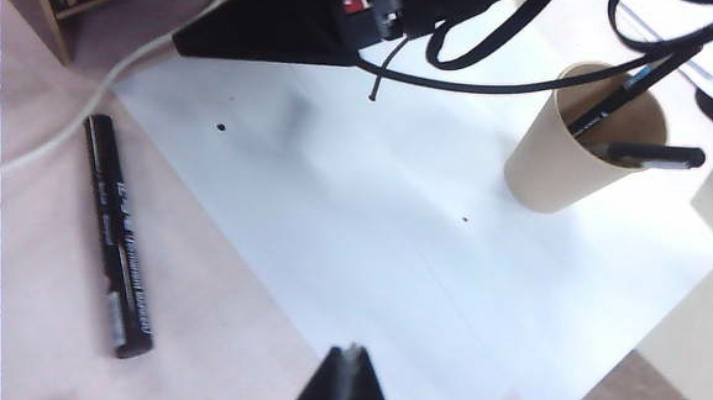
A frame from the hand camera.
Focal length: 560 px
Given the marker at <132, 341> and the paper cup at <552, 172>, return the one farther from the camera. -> the paper cup
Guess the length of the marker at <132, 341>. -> approximately 13.9 centimeters
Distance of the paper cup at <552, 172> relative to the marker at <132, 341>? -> approximately 24.7 centimeters
